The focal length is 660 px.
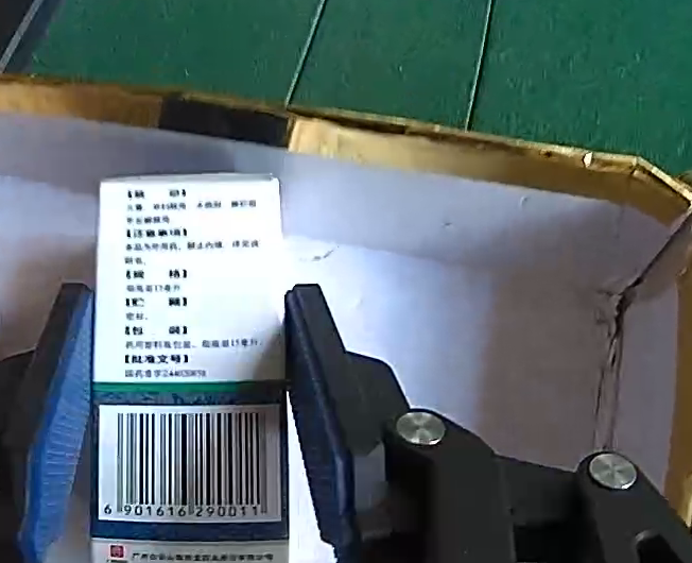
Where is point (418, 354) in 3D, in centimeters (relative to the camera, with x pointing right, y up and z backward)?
(1.7, -1.6, -14.6)

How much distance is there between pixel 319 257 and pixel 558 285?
5.7 cm

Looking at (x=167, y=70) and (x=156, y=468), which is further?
(x=167, y=70)

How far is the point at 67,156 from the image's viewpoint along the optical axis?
0.14 m

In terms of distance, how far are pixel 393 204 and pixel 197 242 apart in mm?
41

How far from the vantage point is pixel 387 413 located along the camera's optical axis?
9.4 cm

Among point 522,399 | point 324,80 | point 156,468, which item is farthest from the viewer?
point 324,80

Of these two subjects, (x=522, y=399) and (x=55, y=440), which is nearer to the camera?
(x=55, y=440)

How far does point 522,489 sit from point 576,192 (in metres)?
0.06

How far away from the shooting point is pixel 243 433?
0.11 meters

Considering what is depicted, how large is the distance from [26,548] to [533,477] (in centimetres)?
6.7

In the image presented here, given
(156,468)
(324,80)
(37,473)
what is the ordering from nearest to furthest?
(37,473) < (156,468) < (324,80)

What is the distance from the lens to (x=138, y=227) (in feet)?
0.38

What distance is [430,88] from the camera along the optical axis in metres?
0.17

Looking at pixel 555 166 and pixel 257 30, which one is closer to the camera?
pixel 555 166

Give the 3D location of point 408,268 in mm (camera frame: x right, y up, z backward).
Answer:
(14, 3, -150)

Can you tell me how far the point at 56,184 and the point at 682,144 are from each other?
16.7 centimetres

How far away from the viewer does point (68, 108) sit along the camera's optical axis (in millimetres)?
124

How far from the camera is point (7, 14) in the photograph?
0.18 metres

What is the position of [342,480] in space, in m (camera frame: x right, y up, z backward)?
(0.000, -0.026, -0.083)

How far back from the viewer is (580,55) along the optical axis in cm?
16.9

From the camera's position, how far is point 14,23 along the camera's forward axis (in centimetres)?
17.7

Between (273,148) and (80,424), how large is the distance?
6.2cm
